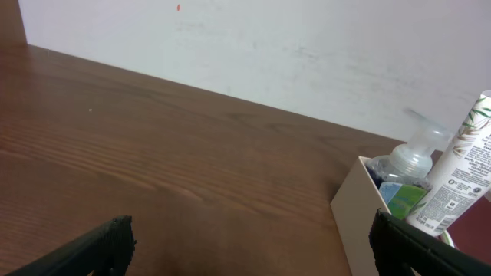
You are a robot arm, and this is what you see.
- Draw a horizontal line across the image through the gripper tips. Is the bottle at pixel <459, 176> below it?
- no
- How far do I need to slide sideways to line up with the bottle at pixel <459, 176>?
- right: 24.6 centimeters
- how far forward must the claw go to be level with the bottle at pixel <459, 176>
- 16.7 centimeters
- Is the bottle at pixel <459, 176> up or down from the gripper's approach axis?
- down
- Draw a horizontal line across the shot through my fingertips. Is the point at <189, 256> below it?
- yes
